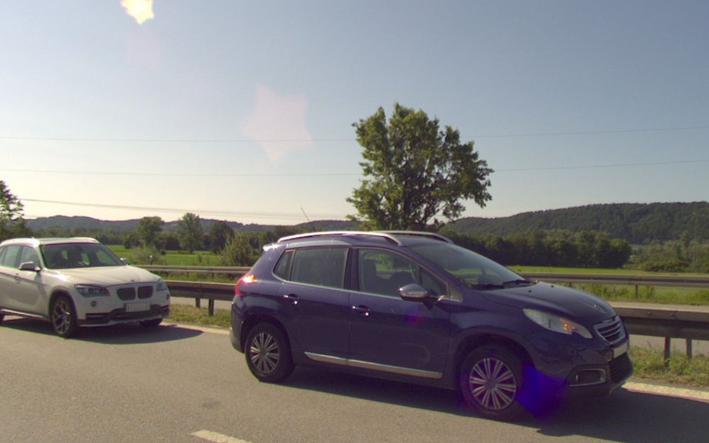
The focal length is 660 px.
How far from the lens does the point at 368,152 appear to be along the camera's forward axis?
32193 millimetres

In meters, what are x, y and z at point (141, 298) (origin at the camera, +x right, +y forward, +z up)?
(-3.40, 10.36, -1.20)

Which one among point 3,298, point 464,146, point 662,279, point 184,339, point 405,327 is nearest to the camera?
point 405,327

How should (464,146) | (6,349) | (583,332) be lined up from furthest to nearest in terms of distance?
(464,146), (6,349), (583,332)

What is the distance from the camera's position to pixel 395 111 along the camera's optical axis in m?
31.8

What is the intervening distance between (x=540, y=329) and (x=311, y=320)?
227cm

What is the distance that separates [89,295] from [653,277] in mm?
16133

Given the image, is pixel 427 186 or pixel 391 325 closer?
pixel 391 325

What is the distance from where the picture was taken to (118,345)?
9.56 metres

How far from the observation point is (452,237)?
7.08 m

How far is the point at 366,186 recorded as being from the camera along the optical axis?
30.1 m

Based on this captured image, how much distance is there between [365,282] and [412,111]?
88.3 feet

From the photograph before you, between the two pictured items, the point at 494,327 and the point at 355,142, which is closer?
the point at 494,327

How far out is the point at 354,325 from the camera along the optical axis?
20.1ft

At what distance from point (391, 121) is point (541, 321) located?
28.3 meters

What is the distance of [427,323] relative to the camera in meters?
5.67

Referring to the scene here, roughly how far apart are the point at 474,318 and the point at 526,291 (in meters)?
0.54

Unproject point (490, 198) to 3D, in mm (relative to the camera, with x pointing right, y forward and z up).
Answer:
(6103, 29831, 1026)

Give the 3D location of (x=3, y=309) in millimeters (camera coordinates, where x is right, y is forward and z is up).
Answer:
(-6155, 11296, -1492)

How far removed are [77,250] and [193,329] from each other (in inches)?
101

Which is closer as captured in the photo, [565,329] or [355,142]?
[565,329]

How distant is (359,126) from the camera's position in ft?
105

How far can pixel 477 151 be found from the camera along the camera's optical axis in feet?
100
